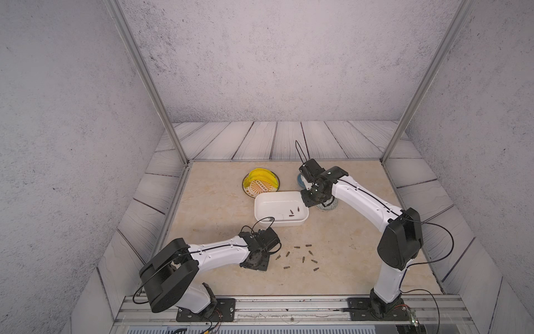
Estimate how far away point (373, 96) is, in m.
0.977
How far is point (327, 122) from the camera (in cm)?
108.3
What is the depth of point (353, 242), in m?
0.918
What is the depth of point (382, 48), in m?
0.830
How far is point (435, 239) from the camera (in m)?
0.887
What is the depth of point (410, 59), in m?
0.856
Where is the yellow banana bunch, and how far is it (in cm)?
(258, 174), 109.3 cm
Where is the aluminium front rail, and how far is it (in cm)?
(438, 312), 71.5 cm
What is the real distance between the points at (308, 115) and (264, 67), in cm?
31.9
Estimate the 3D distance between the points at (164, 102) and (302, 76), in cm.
64.5
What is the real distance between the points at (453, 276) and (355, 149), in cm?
71.2
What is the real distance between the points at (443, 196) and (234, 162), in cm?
101.4
